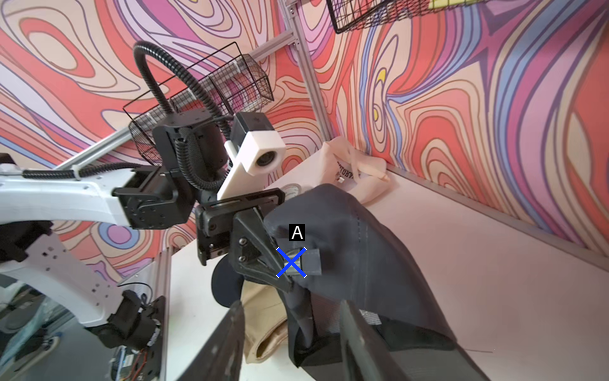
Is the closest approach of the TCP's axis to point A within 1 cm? No
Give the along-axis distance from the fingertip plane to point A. 5.5 cm
